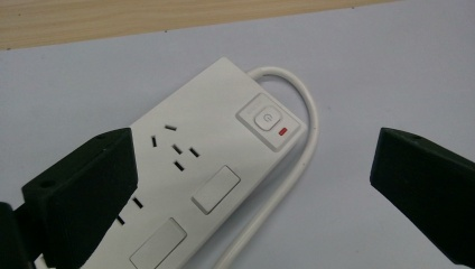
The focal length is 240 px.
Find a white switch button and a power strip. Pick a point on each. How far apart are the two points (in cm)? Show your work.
White switch button: pixel (268, 118), depth ≈ 16.5 cm
Power strip: pixel (216, 135), depth ≈ 15.9 cm
Difference across the image ≈ 3.6 cm
Depth difference = 16.5 − 15.9 = 0.6 cm
Total distance = √(difference across the image² + depth difference²) = √(3.6² + 0.6²) = 3.6 cm
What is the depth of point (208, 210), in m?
0.140
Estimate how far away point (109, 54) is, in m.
0.203
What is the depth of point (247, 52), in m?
0.218
